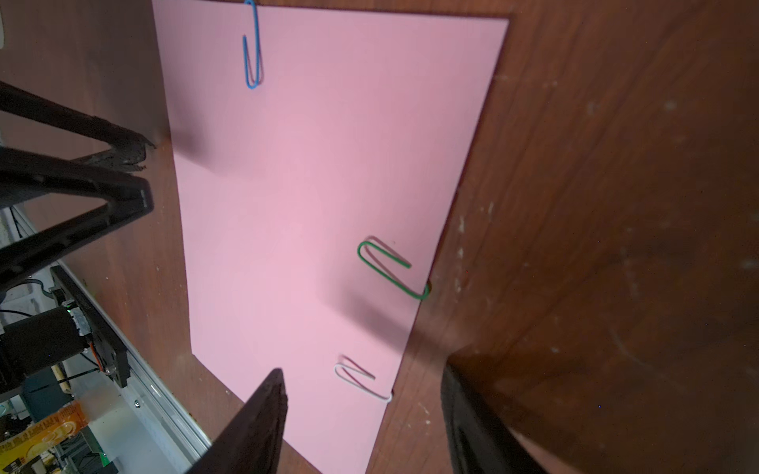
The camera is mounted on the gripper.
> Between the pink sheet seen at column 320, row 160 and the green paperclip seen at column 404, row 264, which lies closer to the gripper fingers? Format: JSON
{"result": "green paperclip"}
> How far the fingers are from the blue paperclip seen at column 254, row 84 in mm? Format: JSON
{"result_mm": 116}
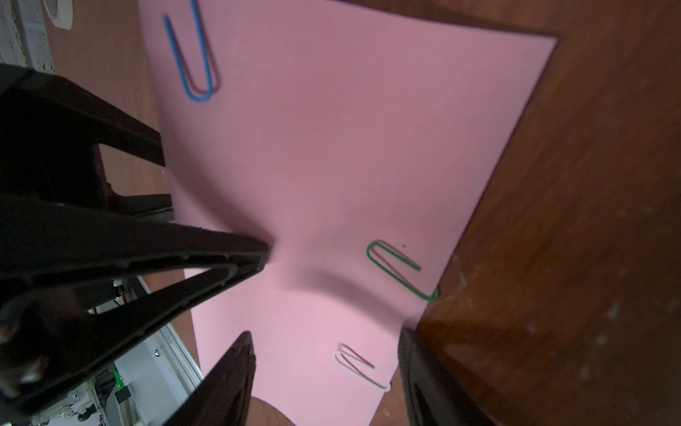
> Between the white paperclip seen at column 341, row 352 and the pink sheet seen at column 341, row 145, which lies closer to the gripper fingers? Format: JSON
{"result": "white paperclip"}
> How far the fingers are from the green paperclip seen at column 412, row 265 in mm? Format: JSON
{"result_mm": 44}
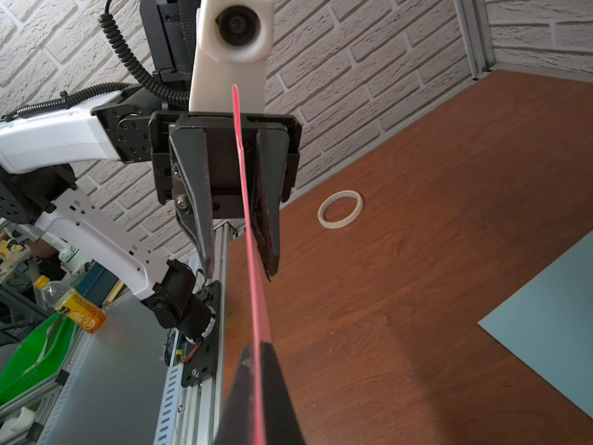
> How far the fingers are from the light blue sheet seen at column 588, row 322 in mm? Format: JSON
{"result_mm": 341}
